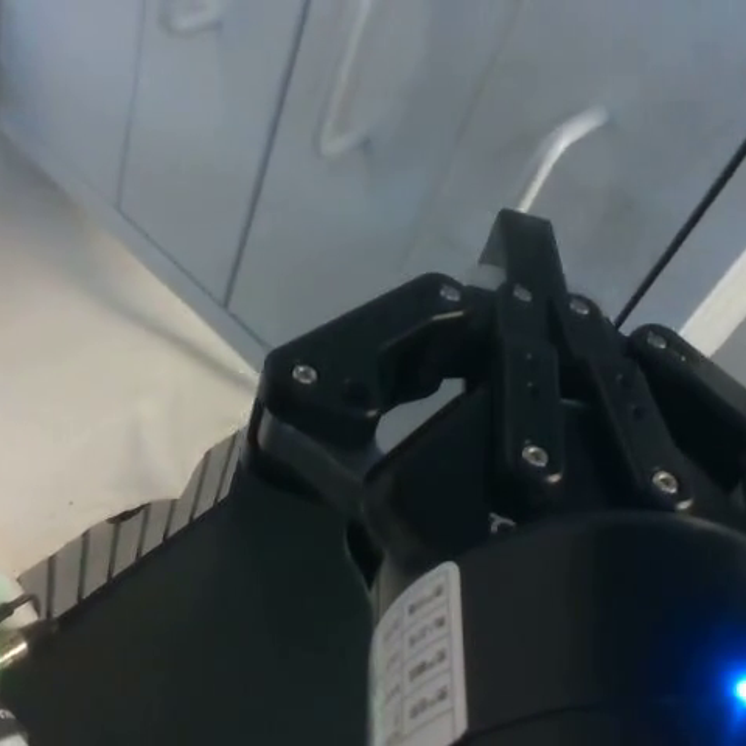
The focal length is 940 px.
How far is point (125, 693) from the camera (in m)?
1.046
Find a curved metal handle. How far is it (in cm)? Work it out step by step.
Position in the image: (591, 120)
Opposite edges: (522, 191), (596, 107)
Size in the image = √((596 - 522)² + (191 - 107)²) = 112 px
Actual size ≈ 3.3 cm
Distance = focal length × actual size / size in the image = 940 × 3.3 / 112 = 27.7 cm
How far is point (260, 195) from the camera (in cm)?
40.1
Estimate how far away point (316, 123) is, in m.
0.361
